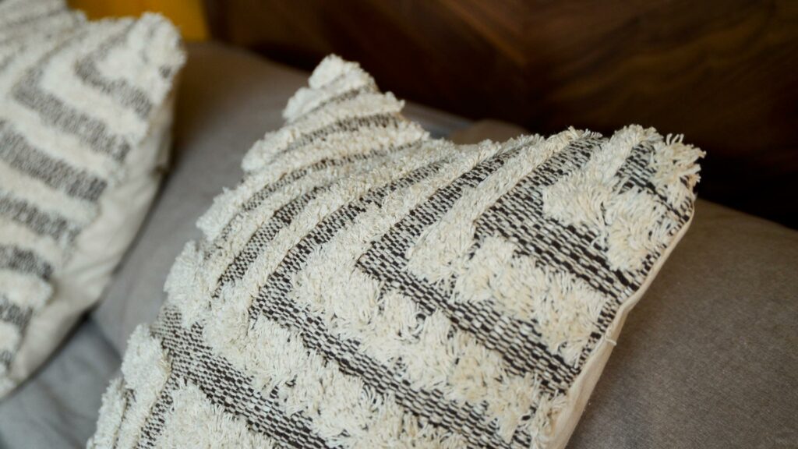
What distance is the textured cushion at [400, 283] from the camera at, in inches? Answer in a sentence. The camera sees the textured cushion at [400, 283] at a depth of 24.6 inches.
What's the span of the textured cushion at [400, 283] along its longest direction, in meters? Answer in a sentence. The actual length of the textured cushion at [400, 283] is close to 0.460 meters.
